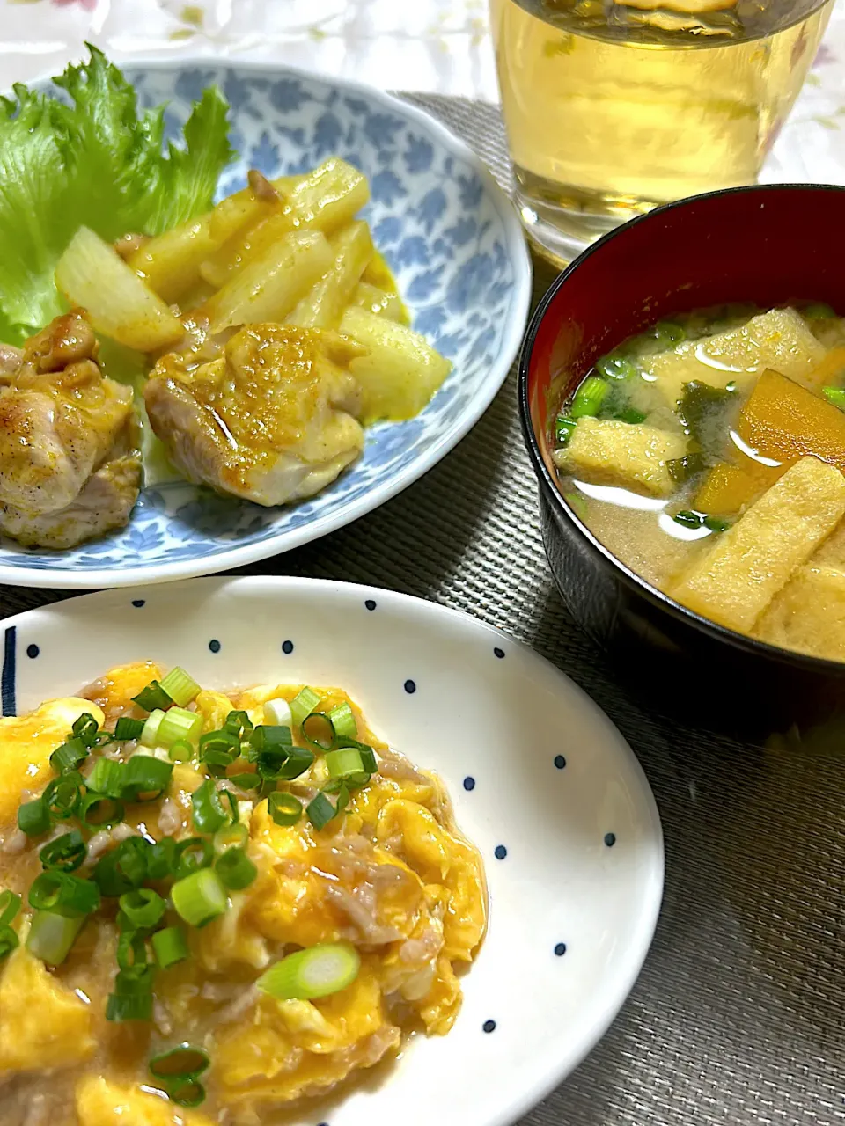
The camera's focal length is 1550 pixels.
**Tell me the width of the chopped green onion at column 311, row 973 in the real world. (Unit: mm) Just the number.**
11

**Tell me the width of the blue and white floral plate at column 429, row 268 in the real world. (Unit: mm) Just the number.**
182

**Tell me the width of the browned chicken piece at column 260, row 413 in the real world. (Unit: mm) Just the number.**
57

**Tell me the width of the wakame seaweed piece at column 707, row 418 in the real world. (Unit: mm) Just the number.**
12

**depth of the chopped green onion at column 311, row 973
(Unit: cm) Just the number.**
36.6

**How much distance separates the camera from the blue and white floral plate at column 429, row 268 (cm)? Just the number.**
56.3

